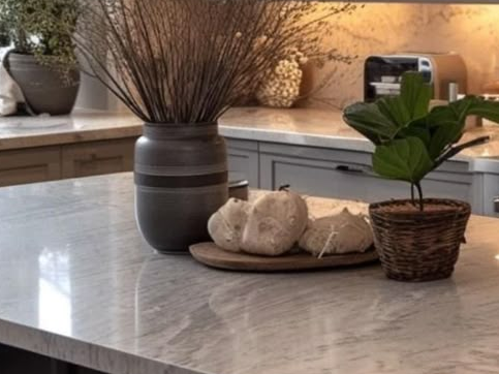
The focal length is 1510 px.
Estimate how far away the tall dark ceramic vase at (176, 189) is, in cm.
293.6
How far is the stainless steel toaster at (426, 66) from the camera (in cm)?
521.1
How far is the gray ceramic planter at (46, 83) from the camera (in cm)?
551.2
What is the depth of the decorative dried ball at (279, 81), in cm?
575.4
